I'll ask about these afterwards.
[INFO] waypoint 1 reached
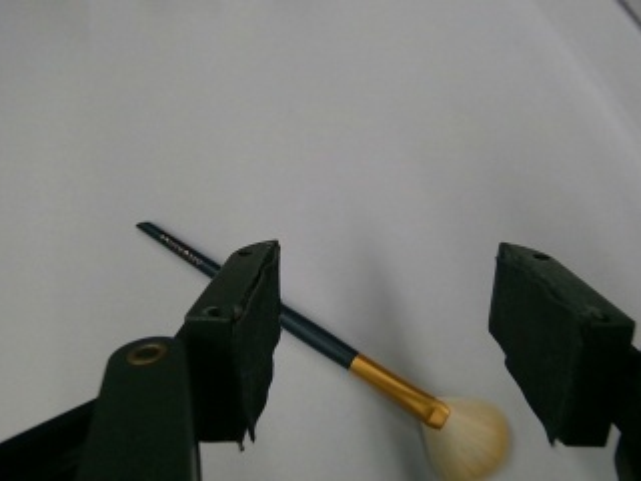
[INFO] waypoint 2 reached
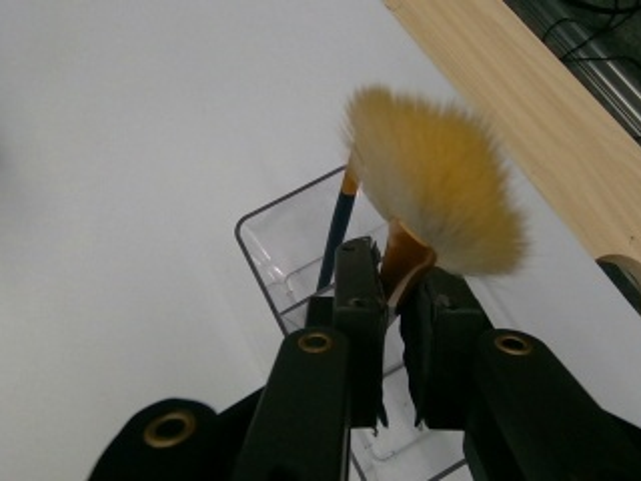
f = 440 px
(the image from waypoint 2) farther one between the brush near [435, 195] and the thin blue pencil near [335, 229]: the thin blue pencil
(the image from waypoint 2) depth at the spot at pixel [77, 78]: 353 millimetres
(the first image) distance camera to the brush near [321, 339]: 155 millimetres
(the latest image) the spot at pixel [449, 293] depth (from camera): 80 millimetres
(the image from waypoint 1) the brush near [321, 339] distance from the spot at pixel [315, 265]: 31 millimetres
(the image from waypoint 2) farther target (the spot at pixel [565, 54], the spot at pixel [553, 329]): the spot at pixel [565, 54]
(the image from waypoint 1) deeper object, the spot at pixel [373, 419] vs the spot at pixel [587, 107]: the spot at pixel [587, 107]
